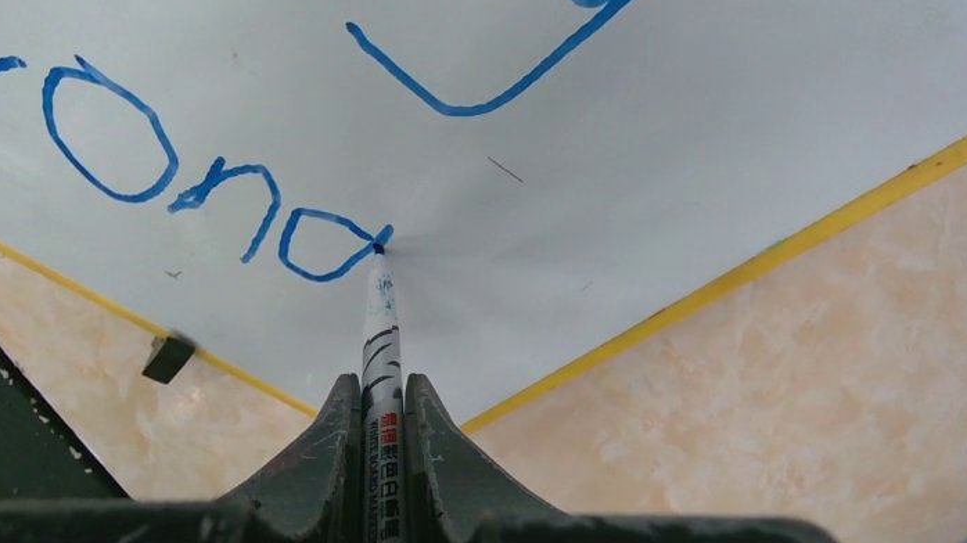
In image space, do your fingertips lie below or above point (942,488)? In the frame, the fingertips are above point (942,488).
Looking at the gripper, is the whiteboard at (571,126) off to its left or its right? I'd say right.
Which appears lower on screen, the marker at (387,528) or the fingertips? In the image, the marker at (387,528) appears lower than the fingertips.
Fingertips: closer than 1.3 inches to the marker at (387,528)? no
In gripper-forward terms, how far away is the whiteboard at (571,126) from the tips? Around 1.6 inches to go.
